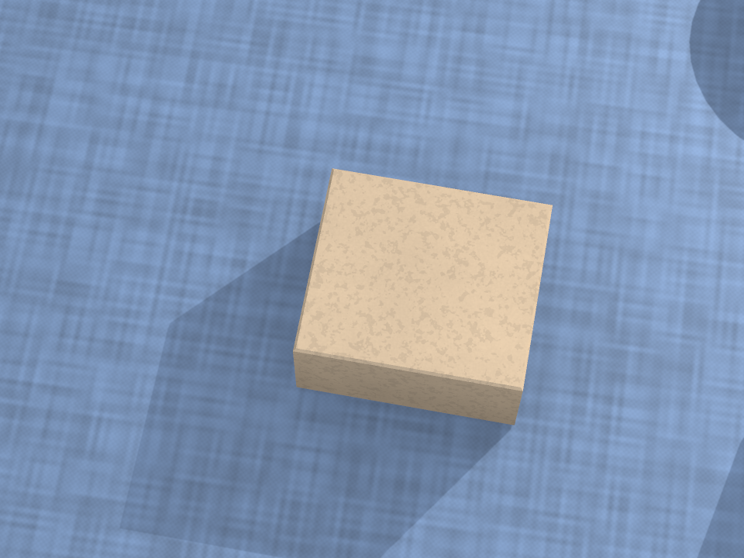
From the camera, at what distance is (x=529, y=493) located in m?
0.564

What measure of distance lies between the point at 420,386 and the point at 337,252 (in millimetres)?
48

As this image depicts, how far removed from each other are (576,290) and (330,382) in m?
0.087

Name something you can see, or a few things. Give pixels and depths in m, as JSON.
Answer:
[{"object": "box", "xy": [421, 296], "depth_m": 0.553}]

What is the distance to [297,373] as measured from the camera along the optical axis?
0.565 metres

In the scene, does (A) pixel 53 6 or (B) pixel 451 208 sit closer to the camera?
(B) pixel 451 208

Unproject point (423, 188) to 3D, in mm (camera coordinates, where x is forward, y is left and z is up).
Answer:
(567, -16, 28)

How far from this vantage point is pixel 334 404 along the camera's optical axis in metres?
0.575

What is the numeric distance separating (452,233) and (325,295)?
0.044 meters

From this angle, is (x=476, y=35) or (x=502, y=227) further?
(x=476, y=35)

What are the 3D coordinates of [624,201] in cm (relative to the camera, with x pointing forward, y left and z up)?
(60.3, -8.3, 2.5)

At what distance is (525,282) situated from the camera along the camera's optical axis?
0.555 meters

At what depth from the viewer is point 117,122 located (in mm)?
613

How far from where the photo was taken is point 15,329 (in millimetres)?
584

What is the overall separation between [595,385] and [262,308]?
0.109m

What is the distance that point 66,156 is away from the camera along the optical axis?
1.994 feet

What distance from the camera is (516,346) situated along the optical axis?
54.7cm
